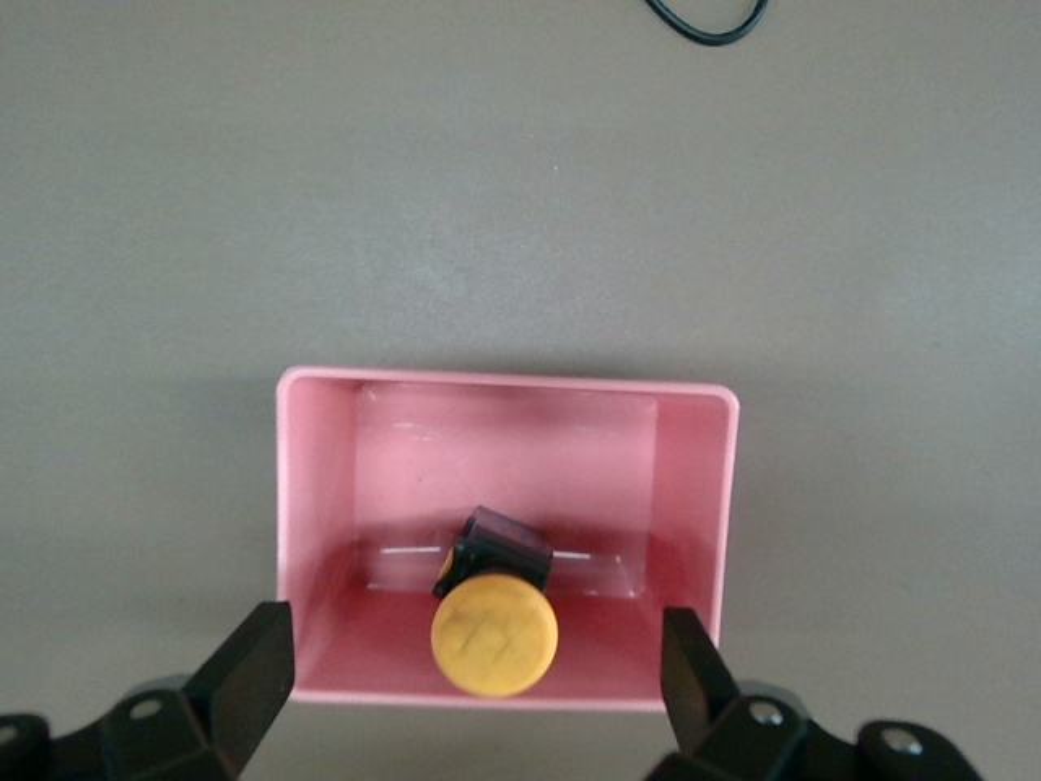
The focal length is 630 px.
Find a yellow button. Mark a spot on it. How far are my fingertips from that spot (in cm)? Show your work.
Where the fingertips would meet: at (483, 622), depth ≈ 16.4 cm
Yellow button: at (493, 630), depth ≈ 19.3 cm
Ahead = object depth - fingertip depth = 19.3 - 16.4 = 2.9 cm
Right of the fingertips ≈ 0.1 cm
Down from the fingertips ≈ 1.3 cm
Straight-line distance = √(ahead² + right² + down²) = √(2.9² + 0.1² + 1.3²) = 3.2 cm
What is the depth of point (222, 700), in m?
0.115
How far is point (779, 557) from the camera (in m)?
0.281
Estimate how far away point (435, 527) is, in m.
0.271
